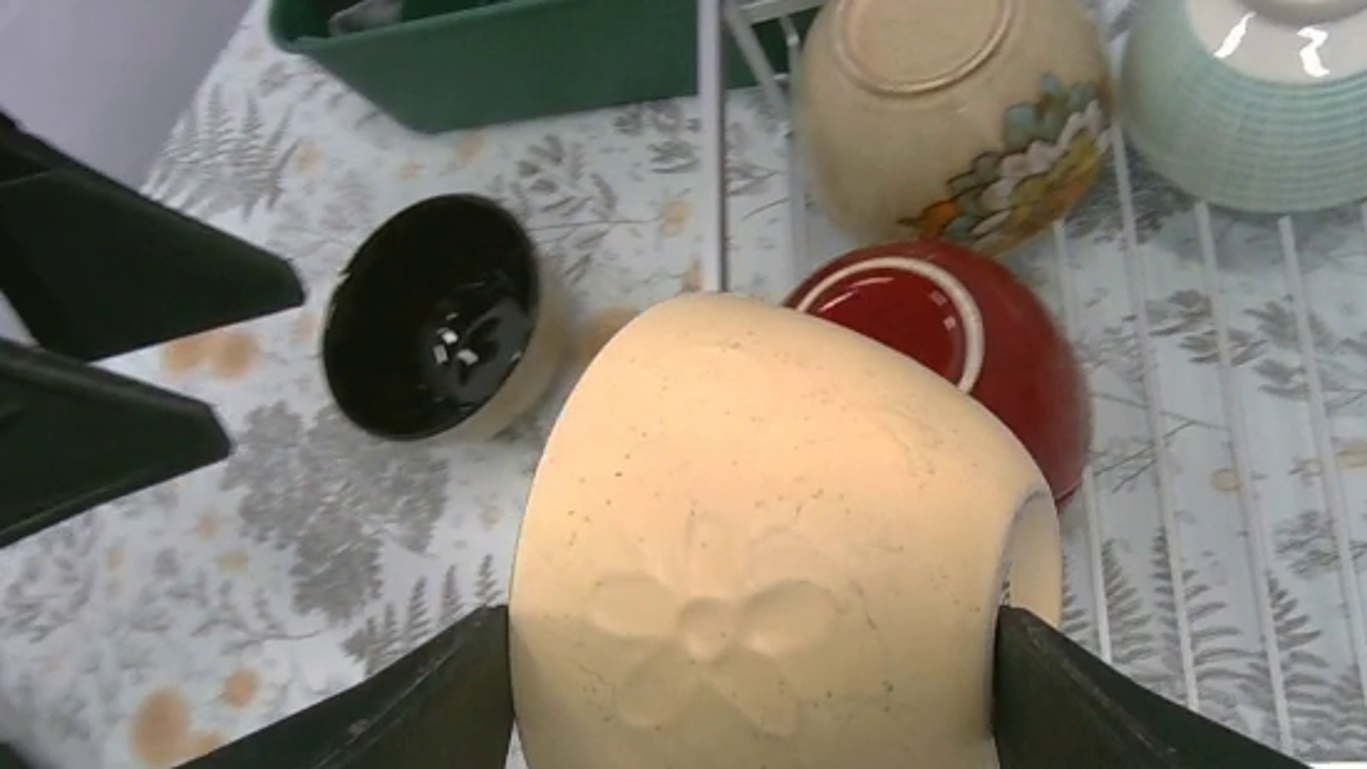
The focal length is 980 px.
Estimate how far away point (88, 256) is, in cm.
26.6
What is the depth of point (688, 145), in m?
0.46
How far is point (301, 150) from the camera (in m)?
0.56
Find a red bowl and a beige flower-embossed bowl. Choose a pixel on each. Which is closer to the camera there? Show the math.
Red bowl: pixel (931, 298), depth: about 27.9 cm
Beige flower-embossed bowl: pixel (777, 527), depth: about 13.7 cm
Depths: 13.7 < 27.9
Closer: beige flower-embossed bowl
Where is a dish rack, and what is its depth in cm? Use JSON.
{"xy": [1306, 532], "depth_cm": 32.9}
